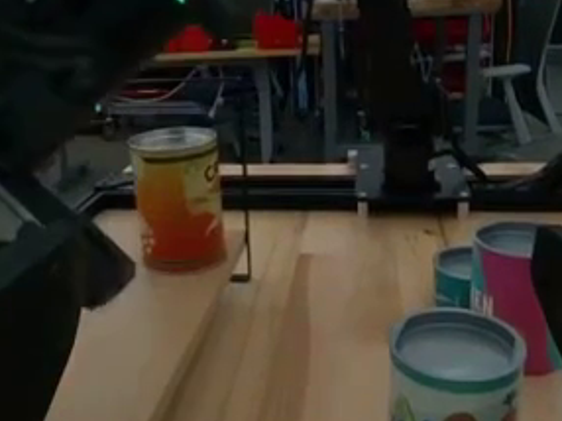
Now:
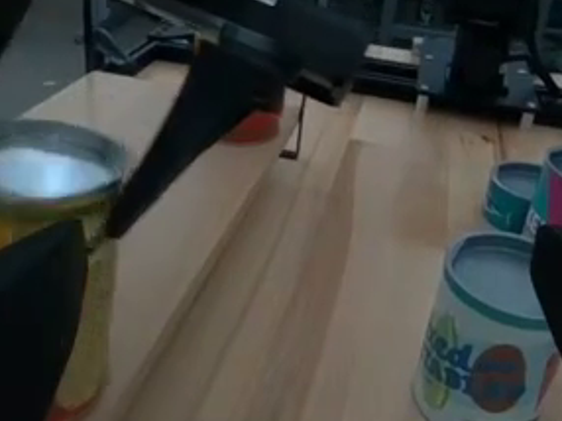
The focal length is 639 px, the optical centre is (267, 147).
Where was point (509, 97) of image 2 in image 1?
[443, 190]
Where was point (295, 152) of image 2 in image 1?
[247, 275]
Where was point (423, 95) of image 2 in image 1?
[362, 201]
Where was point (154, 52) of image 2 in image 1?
[102, 201]
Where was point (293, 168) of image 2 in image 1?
[247, 290]
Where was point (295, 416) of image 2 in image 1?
out of view
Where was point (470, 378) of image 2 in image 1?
out of view
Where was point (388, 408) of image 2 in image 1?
out of view
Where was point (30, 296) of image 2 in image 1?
on the gripper
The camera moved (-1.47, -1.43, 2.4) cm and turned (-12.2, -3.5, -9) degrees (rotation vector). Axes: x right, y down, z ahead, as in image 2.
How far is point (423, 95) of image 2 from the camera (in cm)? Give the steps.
Match in image 1: (362, 201)
Lens distortion: small
Corrected for the turn = (362, 201) rotated by (12.2, 3.5, 9) degrees = (404, 82)
Disparity in x = 404 - 423 = -19 px
Pixels from centre = 404 - 267 = 137 px
Depth = (focal length * move right - pixels from centre * move ahead) / disparity = (639 * (-1.47) - 137 * 2.4) / (-19) = (-939.33 - 328.8) / (-19) = -1268.13 / (-19) = 66.7 cm
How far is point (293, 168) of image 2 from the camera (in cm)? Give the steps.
Match in image 1: (247, 290)
Lens distortion: small
Corrected for the turn = (247, 290) rotated by (12.2, 3.5, 9) degrees = (275, 150)
Disparity in x = 275 - 293 = -18 px
Pixels from centre = 275 - 267 = 8 px
Depth = (focal length * move right - pixels from centre * move ahead) / disparity = (639 * (-1.47) - 8 * 2.4) / (-18) = (-939.33 - 19.2) / (-18) = -958.53 / (-18) = 53.3 cm
